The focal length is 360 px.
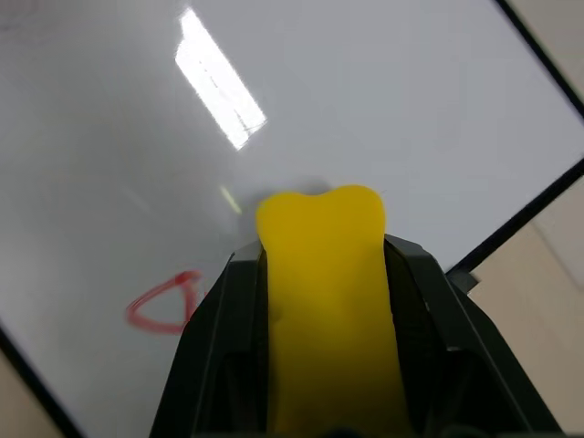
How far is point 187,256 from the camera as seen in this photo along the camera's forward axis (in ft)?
0.356

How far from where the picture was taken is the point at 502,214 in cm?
12.0

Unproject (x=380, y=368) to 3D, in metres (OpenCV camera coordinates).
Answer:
(0.019, 0.031, 0.075)

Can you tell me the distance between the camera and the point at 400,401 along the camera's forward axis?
0.072m

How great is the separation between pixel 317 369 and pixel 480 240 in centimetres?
7.7

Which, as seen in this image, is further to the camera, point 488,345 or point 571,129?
point 571,129

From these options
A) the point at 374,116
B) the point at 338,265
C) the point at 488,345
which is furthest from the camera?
the point at 374,116

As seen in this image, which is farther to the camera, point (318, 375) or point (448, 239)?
point (448, 239)

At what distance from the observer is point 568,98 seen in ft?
0.397

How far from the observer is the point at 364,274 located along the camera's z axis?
3.32 inches

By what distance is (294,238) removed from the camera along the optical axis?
8.9 centimetres

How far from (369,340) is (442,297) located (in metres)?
0.019

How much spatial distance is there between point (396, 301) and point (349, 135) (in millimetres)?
60

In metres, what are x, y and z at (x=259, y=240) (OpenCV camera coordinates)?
(-0.007, 0.006, 0.095)

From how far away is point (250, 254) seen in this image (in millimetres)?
85

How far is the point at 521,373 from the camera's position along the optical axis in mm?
59

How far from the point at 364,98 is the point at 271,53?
0.112ft

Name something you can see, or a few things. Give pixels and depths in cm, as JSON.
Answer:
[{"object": "yellow eraser", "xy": [326, 274], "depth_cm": 8.5}]
